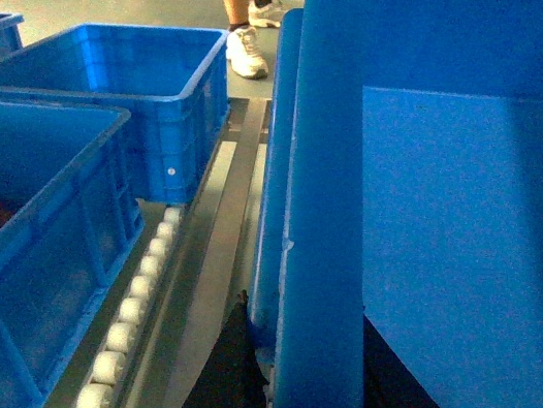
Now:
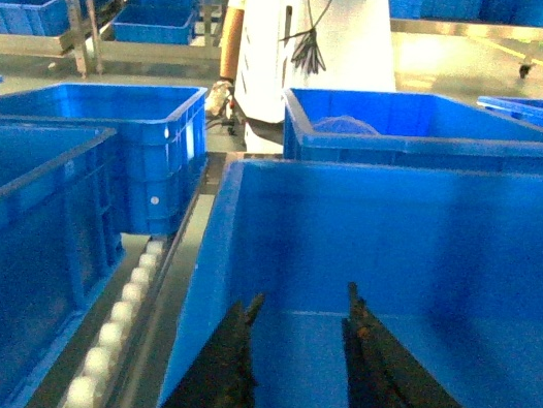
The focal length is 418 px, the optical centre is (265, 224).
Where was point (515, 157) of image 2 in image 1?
hidden
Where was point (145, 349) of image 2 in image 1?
[159, 322]
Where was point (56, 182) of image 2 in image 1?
[73, 185]
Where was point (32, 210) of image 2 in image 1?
[52, 220]
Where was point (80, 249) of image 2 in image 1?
[99, 236]
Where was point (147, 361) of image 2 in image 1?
[161, 333]
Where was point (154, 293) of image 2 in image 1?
[169, 268]
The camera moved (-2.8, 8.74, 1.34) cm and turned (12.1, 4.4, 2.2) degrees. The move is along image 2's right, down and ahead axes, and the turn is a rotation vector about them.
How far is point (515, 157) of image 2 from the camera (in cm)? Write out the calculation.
Same point in image 1: hidden, so can't triangulate
Depth by eye ≈ 48.5 cm
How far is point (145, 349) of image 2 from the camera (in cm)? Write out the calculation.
Same point in image 1: (159, 322)
Lens distortion: small
Without the rotation = (159, 322) rotated by (-12.1, -4.4, -2.2) degrees = (120, 431)
Parallax in y = 431 - 349 = 82 px
Pixels from centre = 431 - 224 = 207 px
Depth = (focal length × move down - pixels from centre × move ahead) / parallax = (418 × 8.74 - 207 × 1.34) / 82 = (3653.32 - 277.38) / 82 = 3375.94 / 82 = 41.2 cm
